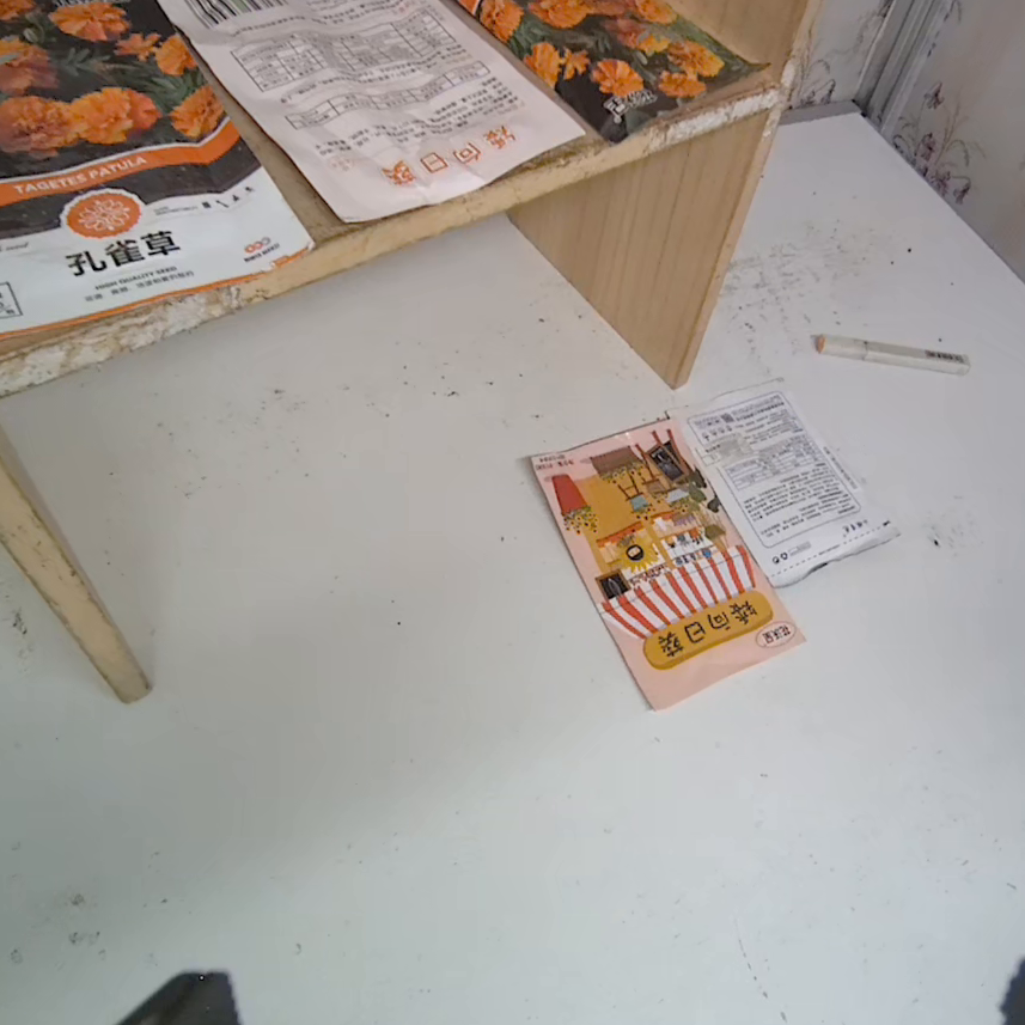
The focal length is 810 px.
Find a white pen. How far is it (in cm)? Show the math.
Pixel: (849, 347)
Opposite edges: (815, 343), (969, 365)
Size in pixels = √((969 − 815)² + (365 − 343)²) = 156 px
True size ≈ 13.3 cm
Depth = focal length × true size ÷ size in pixels = 810 × 13.3 ÷ 156 = 69.1 cm
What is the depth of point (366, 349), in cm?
54.6
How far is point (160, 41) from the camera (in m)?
0.319
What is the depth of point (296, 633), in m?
0.437
